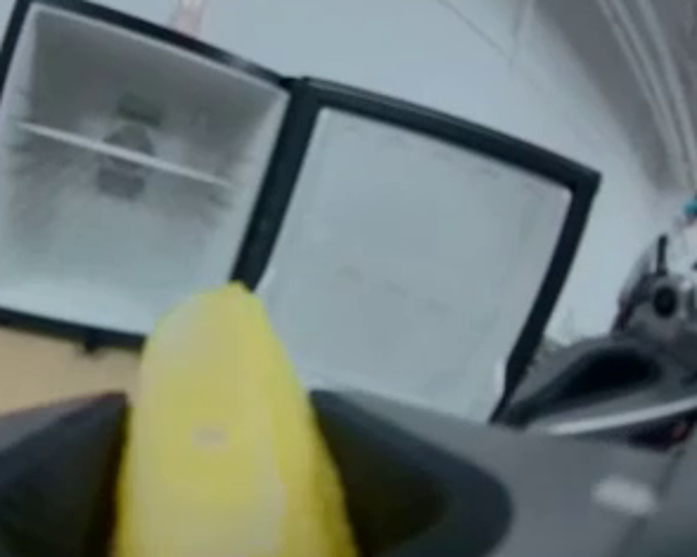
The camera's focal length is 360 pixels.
Q1. Please compute the straight-line distance between the corn near (x=233, y=525) and the shelf near (x=122, y=152). Tell me briefly.
A1. Roughly 47.9 cm in a straight line.

Q2. Determine the additional camera distance of the spot at pixel (x=195, y=190) over the corn near (x=233, y=525). Tell me briefly.
A2. Looks like 54.9 cm.

Q3. Measured from the camera, is the shelf near (x=122, y=152) farther than the spot at pixel (x=273, y=110)?
A3. No

Q4. Please give distance of the spot at pixel (x=72, y=247) from the spot at pixel (x=411, y=186). Answer in a sentence.
A4. They're about 58.8 cm apart.

Q5. Do you think the spot at pixel (x=510, y=292) or the spot at pixel (x=394, y=425) is closer to the camera? Tell me briefly.
A5. The spot at pixel (x=394, y=425).

Q6. How far is the spot at pixel (x=197, y=434) from me, looking through this camera? Tell me briefly.
A6. About 9.5 cm from the camera.

Q7. From the spot at pixel (x=273, y=110), how far is the spot at pixel (x=394, y=425)? Tell me briefly.
A7. Estimated: 48.2 cm.

